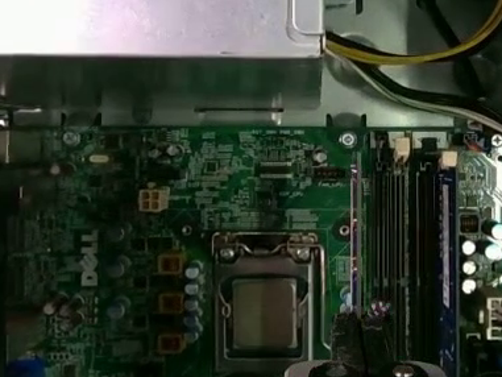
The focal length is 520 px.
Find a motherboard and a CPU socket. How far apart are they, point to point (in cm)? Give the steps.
Motherboard: pixel (181, 259), depth ≈ 24.3 cm
CPU socket: pixel (269, 274), depth ≈ 24.5 cm
Offset in the image plane ≈ 4.2 cm
Depth offset = 24.5 − 24.3 = 0.2 cm
Total distance = √(offset in the image plane² + depth offset²) = √(4.2² + 0.2²) = 4.2 cm
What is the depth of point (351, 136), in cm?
25.2
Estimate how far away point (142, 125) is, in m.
0.252
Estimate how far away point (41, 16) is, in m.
0.110
